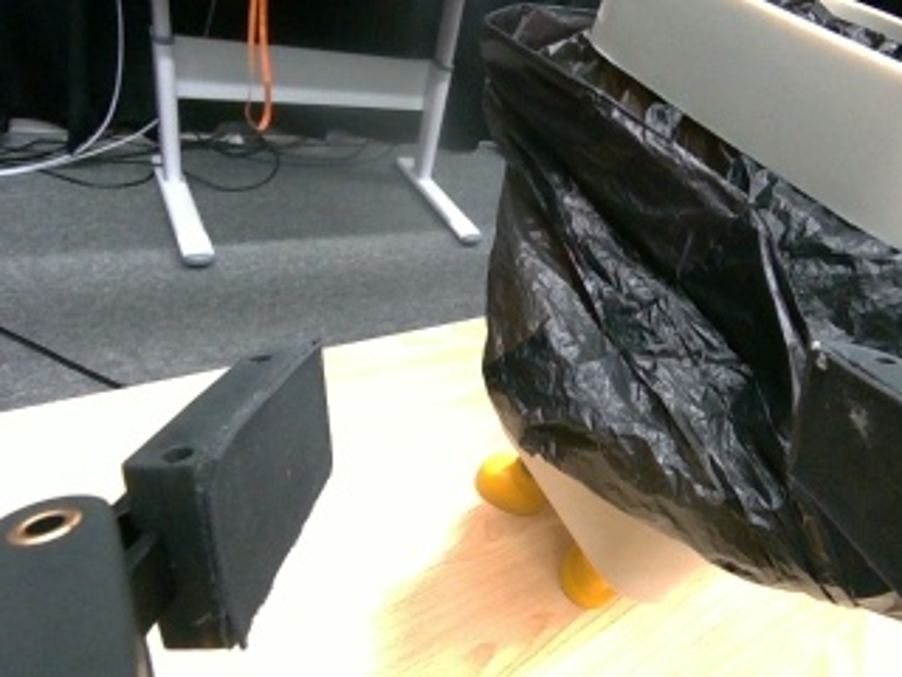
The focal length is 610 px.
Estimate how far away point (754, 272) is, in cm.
14.4
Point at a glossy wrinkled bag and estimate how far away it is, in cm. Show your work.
Position in the image: (680, 272)
Edge pixels: (618, 505), (788, 183)
Size in pixels = √((788 − 618)² + (505 − 183)²) = 364 px
True size ≈ 9.4 cm
Distance = focal length × true size / size in pixels = 610 × 9.4 / 364 = 15.8 cm
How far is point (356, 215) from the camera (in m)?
1.77
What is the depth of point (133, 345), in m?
1.20
